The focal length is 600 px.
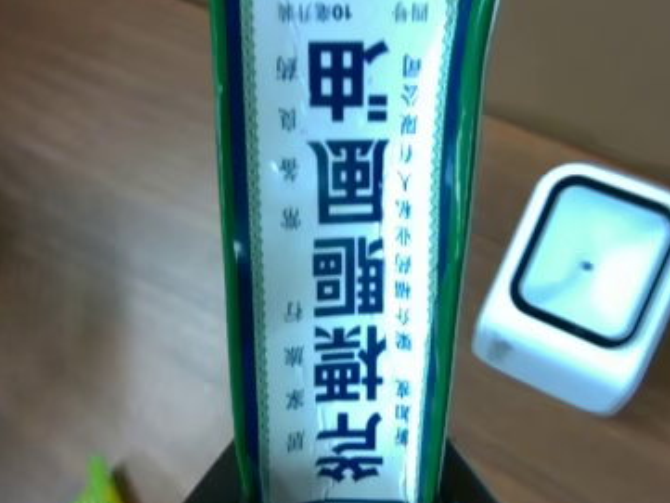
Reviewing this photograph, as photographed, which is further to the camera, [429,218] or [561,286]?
[561,286]

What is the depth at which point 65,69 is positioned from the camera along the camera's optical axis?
572mm

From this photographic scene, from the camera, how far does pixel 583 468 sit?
1.184 ft

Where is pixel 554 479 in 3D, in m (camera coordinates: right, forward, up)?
(0.132, 0.361, -0.138)

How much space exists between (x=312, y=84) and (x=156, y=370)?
0.407 meters

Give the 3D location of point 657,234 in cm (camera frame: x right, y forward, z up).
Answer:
(17.5, 32.2, 0.9)

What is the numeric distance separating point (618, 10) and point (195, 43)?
0.370 metres

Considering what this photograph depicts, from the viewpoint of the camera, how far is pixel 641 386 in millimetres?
373

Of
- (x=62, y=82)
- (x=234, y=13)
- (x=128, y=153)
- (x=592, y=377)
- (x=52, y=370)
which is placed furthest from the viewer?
(x=62, y=82)

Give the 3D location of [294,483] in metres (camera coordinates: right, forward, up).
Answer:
(-0.005, 0.075, -0.029)

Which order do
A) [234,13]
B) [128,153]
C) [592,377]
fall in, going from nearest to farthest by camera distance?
1. [234,13]
2. [592,377]
3. [128,153]

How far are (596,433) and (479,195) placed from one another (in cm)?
17.9

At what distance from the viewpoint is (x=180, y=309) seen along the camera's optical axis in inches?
17.74

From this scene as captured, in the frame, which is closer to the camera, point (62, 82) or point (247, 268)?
point (247, 268)

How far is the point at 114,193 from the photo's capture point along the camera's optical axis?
1.654 ft

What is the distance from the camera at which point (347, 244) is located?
0.068 metres

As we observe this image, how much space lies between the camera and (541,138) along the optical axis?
17.81 inches

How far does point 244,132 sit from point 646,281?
0.314 m

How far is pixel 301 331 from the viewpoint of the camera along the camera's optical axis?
0.070 meters

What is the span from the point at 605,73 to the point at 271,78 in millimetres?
374

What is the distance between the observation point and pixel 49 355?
0.456 meters

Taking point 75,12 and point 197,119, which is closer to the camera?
point 197,119

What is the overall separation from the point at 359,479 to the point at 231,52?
0.052m
